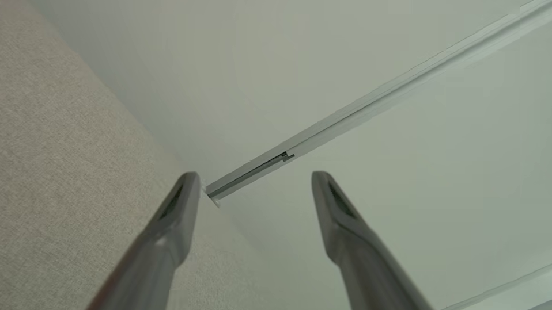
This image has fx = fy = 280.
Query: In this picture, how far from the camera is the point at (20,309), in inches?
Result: 6.0
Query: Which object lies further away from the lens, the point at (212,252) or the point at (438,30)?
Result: point at (438,30)
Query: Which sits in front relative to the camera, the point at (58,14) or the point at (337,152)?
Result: point at (58,14)
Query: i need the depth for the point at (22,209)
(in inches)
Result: 7.2
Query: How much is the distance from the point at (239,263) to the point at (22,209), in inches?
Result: 12.9
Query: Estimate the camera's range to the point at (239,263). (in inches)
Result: 17.9
